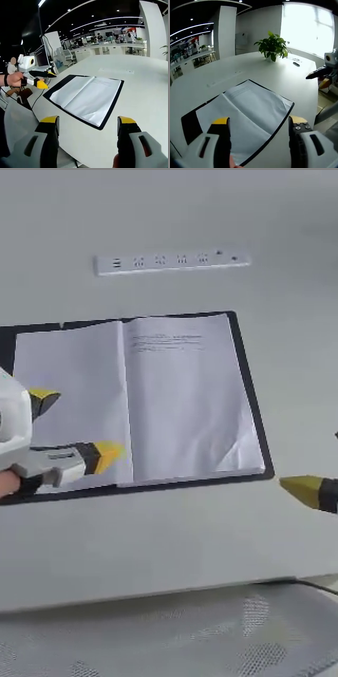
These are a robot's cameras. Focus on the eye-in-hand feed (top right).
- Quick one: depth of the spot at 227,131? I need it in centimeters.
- 7.0 centimeters.
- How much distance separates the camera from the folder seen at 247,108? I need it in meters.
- 0.283 meters.
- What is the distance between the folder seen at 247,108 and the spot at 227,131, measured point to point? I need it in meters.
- 0.218 meters.
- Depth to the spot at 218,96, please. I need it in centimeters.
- 33.5 centimeters.
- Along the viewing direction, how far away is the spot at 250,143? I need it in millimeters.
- 172 millimeters.
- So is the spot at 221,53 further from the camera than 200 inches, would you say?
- No.
